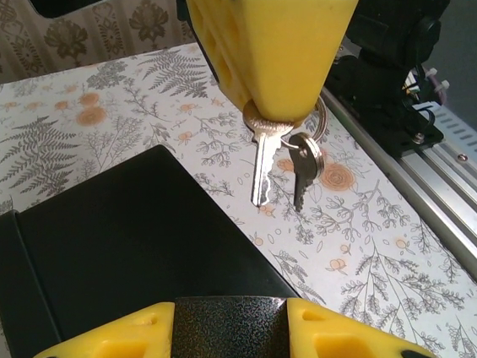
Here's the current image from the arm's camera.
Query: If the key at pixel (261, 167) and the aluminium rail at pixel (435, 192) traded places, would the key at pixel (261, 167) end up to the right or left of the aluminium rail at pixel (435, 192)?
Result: Right
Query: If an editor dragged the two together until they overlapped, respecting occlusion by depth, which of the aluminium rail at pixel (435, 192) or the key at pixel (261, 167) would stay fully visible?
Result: The key
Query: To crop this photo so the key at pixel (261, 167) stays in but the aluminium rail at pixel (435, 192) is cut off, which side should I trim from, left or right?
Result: Right
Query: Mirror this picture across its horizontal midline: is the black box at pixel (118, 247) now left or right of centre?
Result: Left
